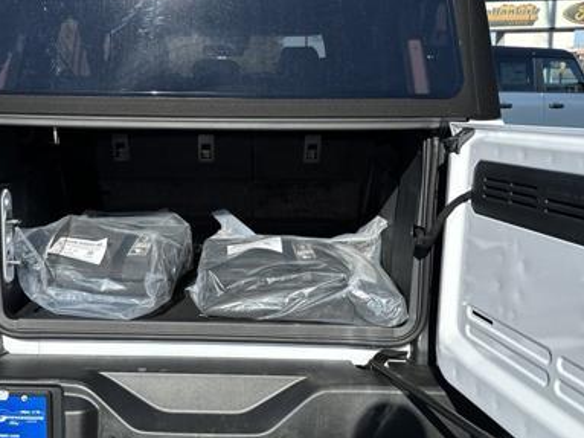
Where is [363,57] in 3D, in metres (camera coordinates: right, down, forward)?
(0.23, -0.52, 2.27)

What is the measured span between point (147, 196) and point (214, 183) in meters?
0.35

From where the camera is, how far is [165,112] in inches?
81.0

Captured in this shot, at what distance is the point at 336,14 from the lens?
2262 mm

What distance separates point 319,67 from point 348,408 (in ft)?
3.47

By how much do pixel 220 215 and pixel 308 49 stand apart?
0.84m

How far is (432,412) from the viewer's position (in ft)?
6.83

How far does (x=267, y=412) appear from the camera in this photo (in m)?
2.10

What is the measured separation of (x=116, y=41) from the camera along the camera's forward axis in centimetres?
217

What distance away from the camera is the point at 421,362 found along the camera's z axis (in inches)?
91.3

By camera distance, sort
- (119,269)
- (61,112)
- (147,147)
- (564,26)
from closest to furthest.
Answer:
1. (61,112)
2. (119,269)
3. (147,147)
4. (564,26)

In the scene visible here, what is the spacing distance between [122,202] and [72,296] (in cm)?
114

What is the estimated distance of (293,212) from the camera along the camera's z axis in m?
3.60

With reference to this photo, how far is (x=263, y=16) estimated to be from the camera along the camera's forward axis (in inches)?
87.2

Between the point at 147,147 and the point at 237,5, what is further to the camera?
the point at 147,147

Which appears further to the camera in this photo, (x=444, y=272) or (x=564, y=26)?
(x=564, y=26)

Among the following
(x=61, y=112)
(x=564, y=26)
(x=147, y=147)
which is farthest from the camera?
(x=564, y=26)

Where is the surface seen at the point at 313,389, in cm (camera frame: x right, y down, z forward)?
(6, 51, 210)

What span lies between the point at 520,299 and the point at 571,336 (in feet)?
0.66

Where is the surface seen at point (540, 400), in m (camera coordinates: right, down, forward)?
(0.62, 0.46, 1.83)

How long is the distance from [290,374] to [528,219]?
85 centimetres

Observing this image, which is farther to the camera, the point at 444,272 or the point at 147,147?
the point at 147,147

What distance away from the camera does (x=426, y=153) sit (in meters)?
2.26
